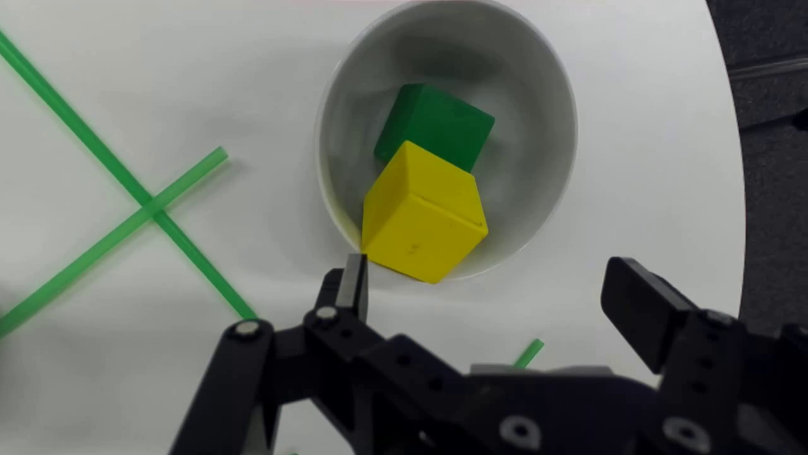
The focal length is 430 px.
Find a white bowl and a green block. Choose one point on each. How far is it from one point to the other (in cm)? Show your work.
White bowl: at (536, 95), depth ≈ 26.1 cm
Green block: at (451, 127), depth ≈ 25.3 cm
Gap in the image plane ≈ 5.6 cm
Depth gap = 26.1 − 25.3 = 0.8 cm
Straight-line distance = √(gap in the image plane² + depth gap²) = √(5.6² + 0.8²) = 5.7 cm
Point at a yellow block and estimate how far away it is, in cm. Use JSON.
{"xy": [423, 217], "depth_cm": 20.9}
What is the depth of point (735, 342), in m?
0.10
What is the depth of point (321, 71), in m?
0.28
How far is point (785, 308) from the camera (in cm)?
168.7
